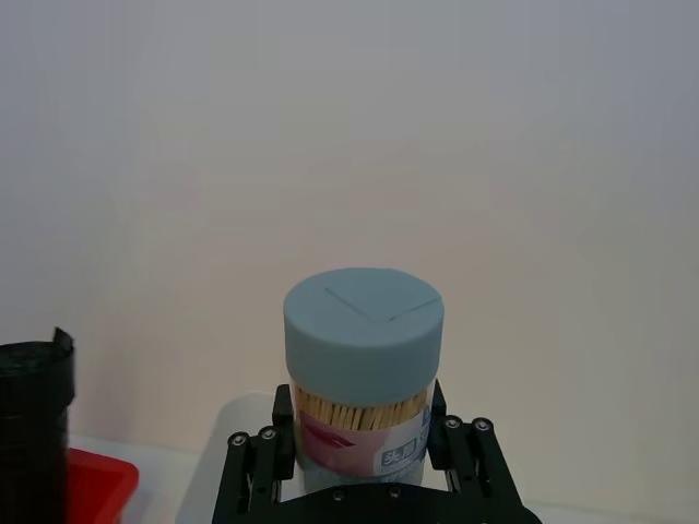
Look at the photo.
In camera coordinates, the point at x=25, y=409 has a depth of 0.239 meters.
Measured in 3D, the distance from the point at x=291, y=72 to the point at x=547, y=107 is 0.194 meters.
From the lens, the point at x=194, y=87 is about 0.321 meters away.
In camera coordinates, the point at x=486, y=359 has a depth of 0.390 meters.
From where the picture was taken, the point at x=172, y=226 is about 0.352 meters away.
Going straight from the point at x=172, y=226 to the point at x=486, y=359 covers 0.297 meters.
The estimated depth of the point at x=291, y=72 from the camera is 0.317 meters.
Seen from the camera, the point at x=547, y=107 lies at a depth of 0.323 meters.
